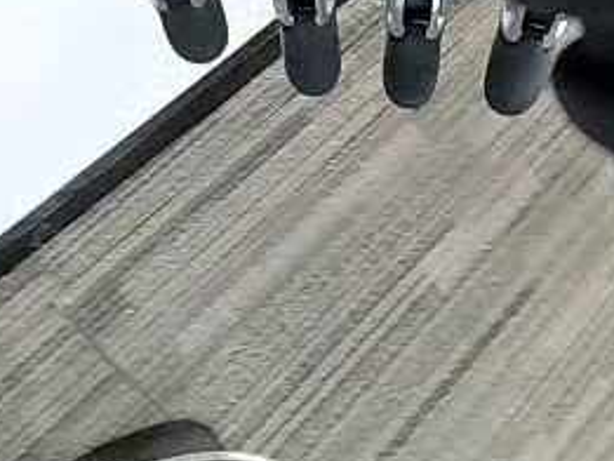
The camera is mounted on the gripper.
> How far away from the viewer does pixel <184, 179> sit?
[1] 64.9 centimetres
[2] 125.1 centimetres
[1] 64.9 centimetres
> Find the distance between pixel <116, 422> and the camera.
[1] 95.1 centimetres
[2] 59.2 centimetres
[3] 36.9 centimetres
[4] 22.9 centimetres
[2] 59.2 centimetres
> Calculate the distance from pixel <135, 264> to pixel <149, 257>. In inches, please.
0.5 inches
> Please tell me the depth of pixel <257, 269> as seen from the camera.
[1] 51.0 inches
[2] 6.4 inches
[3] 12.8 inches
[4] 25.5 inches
[4] 25.5 inches
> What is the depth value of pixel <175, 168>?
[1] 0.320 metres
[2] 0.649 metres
[2] 0.649 metres
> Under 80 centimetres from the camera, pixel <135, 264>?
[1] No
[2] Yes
[2] Yes
